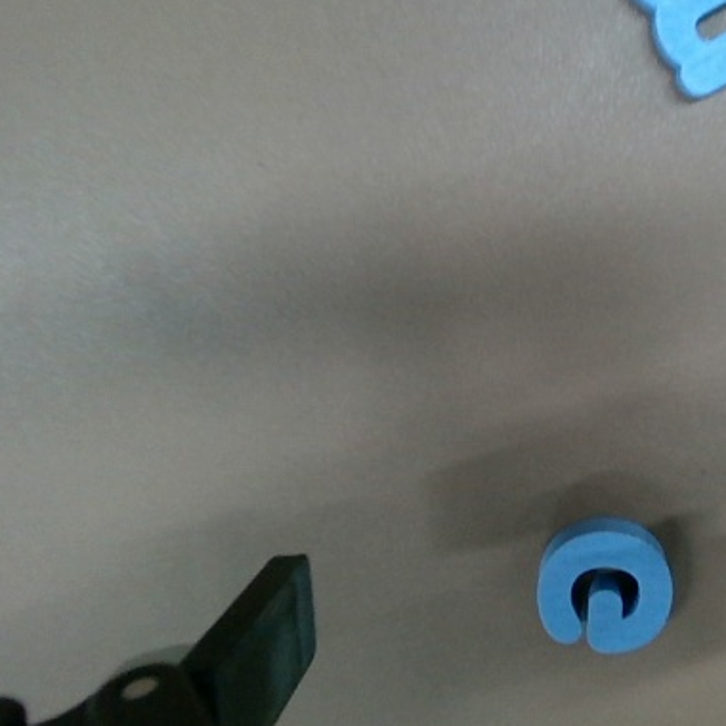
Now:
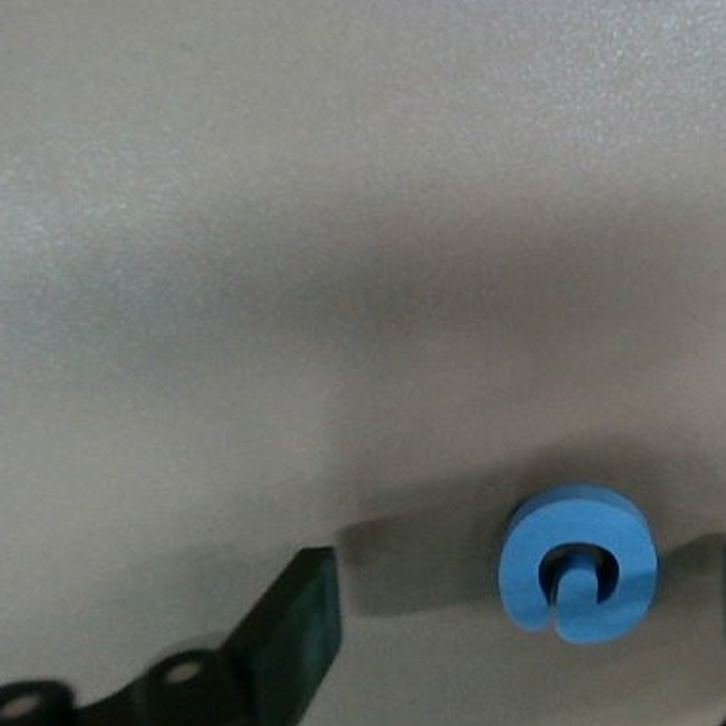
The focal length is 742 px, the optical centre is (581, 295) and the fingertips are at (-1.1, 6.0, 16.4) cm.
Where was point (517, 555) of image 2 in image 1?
[552, 581]
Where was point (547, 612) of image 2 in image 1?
[579, 627]
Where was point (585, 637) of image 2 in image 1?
[614, 648]
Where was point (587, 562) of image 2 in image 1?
[612, 584]
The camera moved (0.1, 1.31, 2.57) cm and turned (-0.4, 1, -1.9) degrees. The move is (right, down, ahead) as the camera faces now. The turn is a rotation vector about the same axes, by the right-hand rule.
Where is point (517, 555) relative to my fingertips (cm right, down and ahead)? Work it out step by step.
Same point in image 1: (552, 581)
Lens distortion: small
Corrected for the turn = (552, 581) rotated by (0.4, -1, 1.9) degrees = (530, 574)
Disparity in y = 574 - 555 = 19 px
Pixels from centre = 574 - 295 = 279 px
Depth = (focal length * move down - pixels from centre * move ahead) / disparity = (742 * 1.31 - 279 * 2.57) / 19 = (972.02 - 717.03) / 19 = 254.99 / 19 = 13.4 cm
Right of the camera = (x - centre x) * depth / focal length = (517 - 581) * 13.4 / 742 = -1.2 cm
Down from the camera = (y - centre y) * depth / focal length = (555 - 295) * 13.4 / 742 = 4.7 cm
Offset = (right, down, depth) - fingertips = (-1.2, 4.7, 13.4) - (-1.1, 6.0, 16.4) = (-0.1, -1.3, -3.0) cm
Between the fingers? maybe
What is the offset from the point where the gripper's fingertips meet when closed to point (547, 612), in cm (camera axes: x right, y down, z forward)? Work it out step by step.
Same point in image 1: (579, 627)
Lens distortion: small
Corrected for the turn = (579, 627) rotated by (0.4, -1, 1.9) degrees = (555, 620)
Disparity in x = 555 - 547 = 8 px, too small to triangulate
Depth: about 14.4 cm
Right of the camera = (x - centre x) * depth / focal length = (547 - 581) * 14.4 / 742 = -0.7 cm
Down from the camera = (y - centre y) * depth / focal length = (612 - 295) * 14.4 / 742 = 6.2 cm
Offset = (right, down, depth) - fingertips = (-0.7, 6.2, 14.4) - (-1.1, 6.0, 16.4) = (0.4, 0.2, -2.0) cm
Between the fingers? yes
